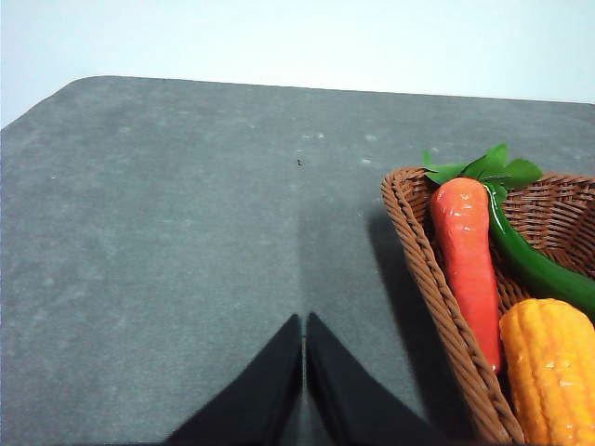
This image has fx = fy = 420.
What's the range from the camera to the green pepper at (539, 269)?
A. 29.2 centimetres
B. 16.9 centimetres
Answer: A
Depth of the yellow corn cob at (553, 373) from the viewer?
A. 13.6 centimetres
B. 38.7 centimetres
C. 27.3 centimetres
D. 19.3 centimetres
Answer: D
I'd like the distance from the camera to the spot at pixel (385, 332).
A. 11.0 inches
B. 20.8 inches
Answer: A
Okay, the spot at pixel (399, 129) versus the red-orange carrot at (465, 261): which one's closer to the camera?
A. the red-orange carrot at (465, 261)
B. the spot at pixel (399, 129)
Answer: A
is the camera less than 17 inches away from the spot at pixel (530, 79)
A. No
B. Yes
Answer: A
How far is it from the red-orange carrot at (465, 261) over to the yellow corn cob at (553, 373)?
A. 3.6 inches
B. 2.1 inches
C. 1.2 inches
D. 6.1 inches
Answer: A
